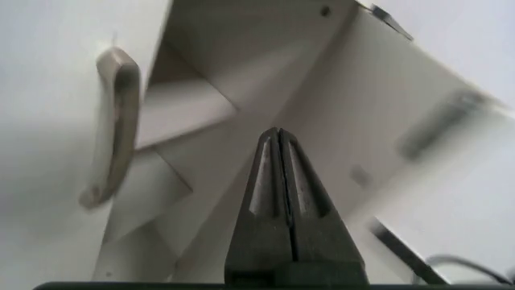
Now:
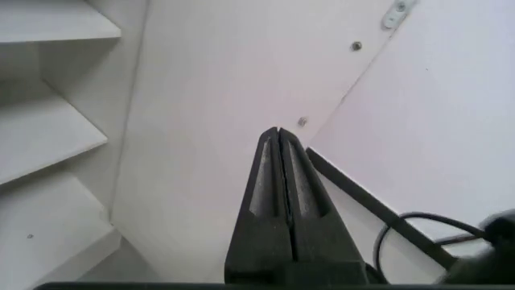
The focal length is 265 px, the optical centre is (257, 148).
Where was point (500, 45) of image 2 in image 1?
out of view
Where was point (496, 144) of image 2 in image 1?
out of view
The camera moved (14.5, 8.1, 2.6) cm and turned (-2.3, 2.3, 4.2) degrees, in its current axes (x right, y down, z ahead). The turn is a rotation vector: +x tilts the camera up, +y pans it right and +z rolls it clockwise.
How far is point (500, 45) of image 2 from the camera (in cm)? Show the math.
In image 1: out of view, so can't triangulate
Depth ≈ 34.3 cm
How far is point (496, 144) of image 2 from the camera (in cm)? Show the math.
In image 1: out of view, so can't triangulate
Depth ≈ 38.0 cm
